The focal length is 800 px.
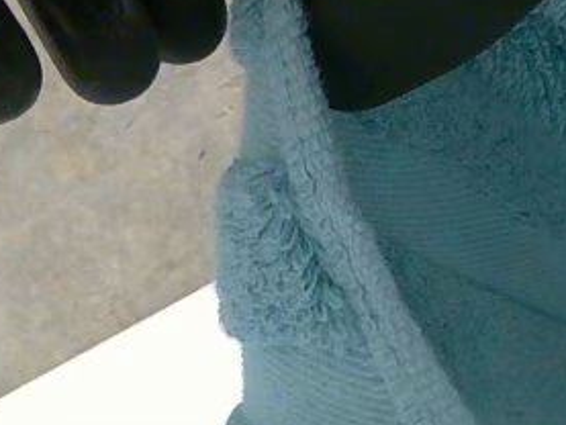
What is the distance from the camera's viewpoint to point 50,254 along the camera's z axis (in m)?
0.662

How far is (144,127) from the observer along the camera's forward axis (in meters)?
0.656

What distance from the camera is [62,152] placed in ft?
2.120

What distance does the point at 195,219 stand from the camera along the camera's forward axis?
2.233ft

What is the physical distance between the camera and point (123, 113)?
2.131 feet

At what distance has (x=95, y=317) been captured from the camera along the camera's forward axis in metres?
0.680

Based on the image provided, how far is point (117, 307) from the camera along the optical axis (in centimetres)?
68.2

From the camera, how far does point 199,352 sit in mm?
576
